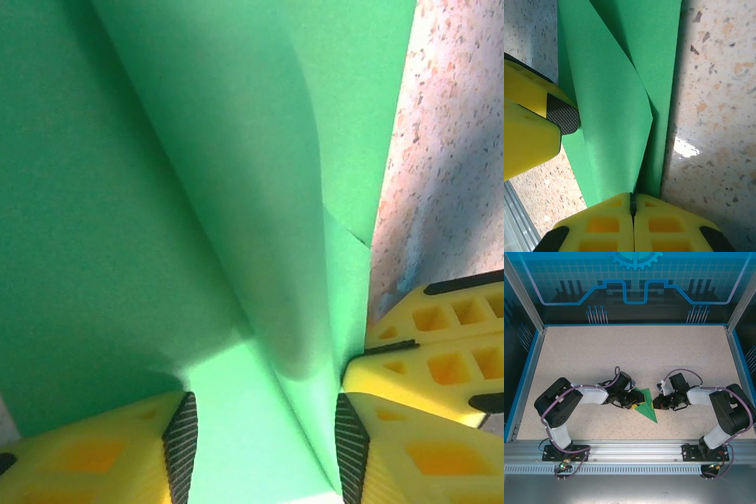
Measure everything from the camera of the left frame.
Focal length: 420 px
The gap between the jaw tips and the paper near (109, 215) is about 55 millimeters.
